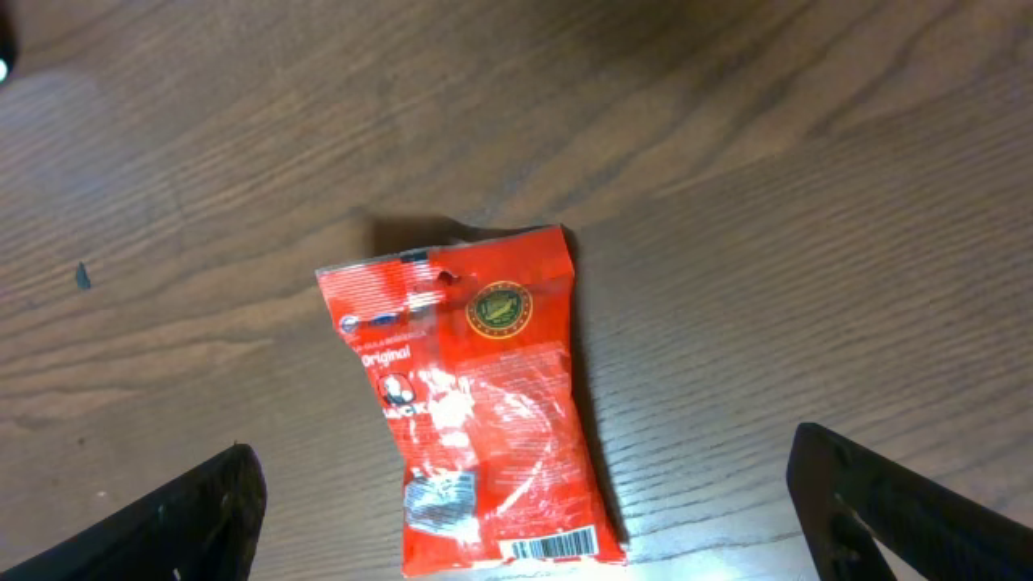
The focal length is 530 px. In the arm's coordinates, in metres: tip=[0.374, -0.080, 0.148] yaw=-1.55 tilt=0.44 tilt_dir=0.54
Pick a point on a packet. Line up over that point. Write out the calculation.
Packet: pixel (449, 313)
Spot straight below the gripper: (589, 346)
Error right in the picture ≈ -0.060 m
Error up in the picture ≈ 0.016 m
Picture right, in the arm's axes = (cos(yaw), sin(yaw)) = (cos(-1.55), sin(-1.55)) = (0.021, -1.000)
Picture up, in the arm's axes = (-sin(yaw), cos(yaw)) = (1.000, 0.021)
Move = error right × picture right + error up × picture up = -0.060 × (0.021, -1.000) + 0.016 × (1.000, 0.021) = (0.015, 0.060) m
Goal = tip + move = (0.374, -0.080) + (0.015, 0.060) = (0.389, -0.020) m
Distance to move = √(0.015² + 0.060²) = 0.062 m
Lined up already (within 0.02 m)? 0.062 ≥ 0.02, so no
